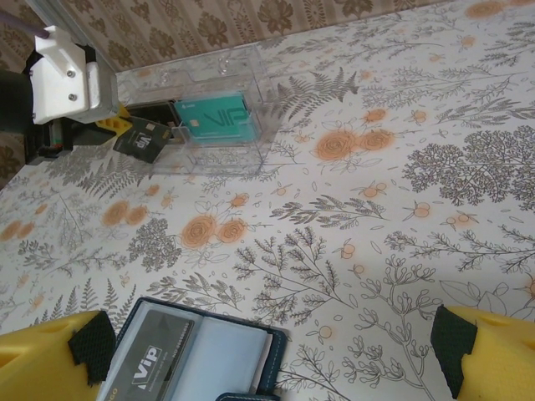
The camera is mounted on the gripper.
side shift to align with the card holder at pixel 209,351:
left by 4.7 centimetres
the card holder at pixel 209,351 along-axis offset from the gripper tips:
10.9 centimetres
